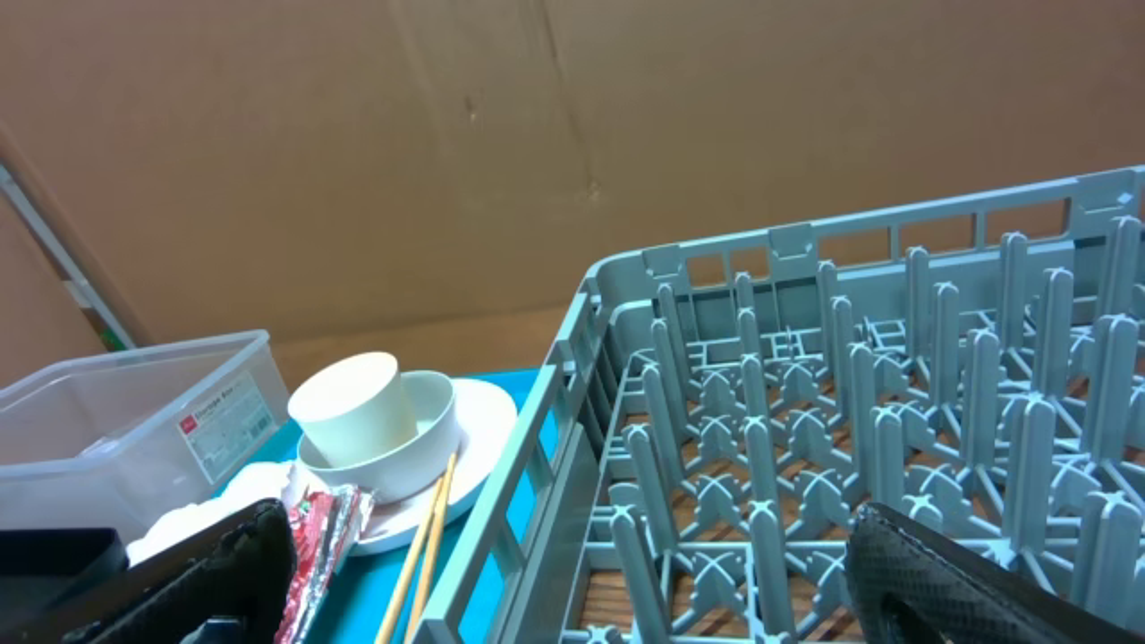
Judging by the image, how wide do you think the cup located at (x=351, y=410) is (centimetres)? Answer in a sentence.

Width-wise, the cup located at (x=351, y=410) comes in at 6.6 centimeters.

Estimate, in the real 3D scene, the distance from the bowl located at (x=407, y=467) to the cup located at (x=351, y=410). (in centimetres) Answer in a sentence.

The estimated distance from the cup located at (x=351, y=410) to the bowl located at (x=407, y=467) is 5.5 centimeters.

